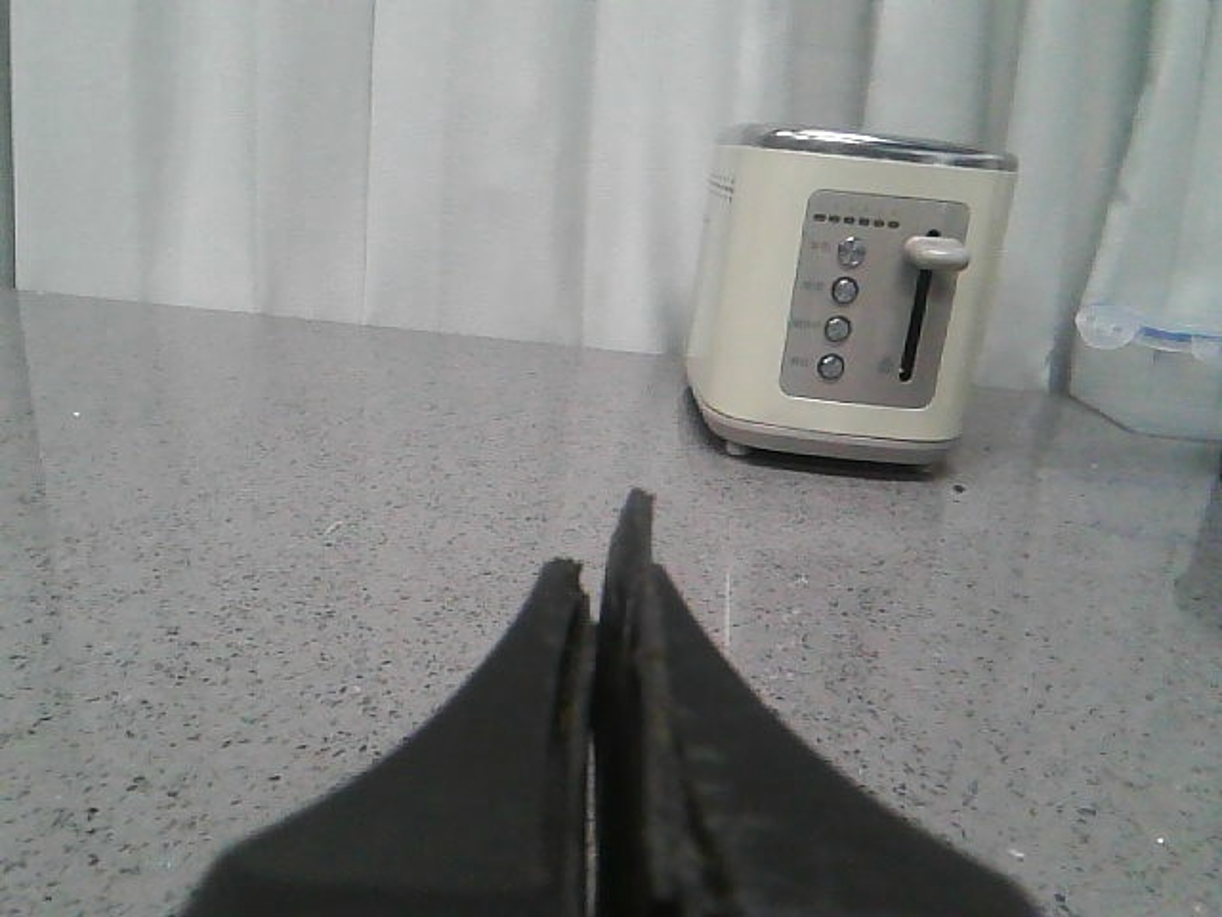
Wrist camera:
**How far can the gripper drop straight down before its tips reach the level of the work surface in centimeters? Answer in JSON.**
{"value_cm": 10.7}

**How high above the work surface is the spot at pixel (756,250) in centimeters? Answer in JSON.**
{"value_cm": 11.8}

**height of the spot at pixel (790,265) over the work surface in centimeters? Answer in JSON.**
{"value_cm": 11.3}

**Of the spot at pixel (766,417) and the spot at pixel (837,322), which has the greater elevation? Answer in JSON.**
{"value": "spot at pixel (837,322)"}

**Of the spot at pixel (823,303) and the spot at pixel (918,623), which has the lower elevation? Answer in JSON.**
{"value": "spot at pixel (918,623)"}

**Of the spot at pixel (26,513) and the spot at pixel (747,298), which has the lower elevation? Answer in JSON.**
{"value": "spot at pixel (26,513)"}

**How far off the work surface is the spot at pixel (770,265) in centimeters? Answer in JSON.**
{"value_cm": 11.2}

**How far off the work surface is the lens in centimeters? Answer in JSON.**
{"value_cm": 17.3}

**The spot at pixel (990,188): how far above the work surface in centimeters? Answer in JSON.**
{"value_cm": 15.9}

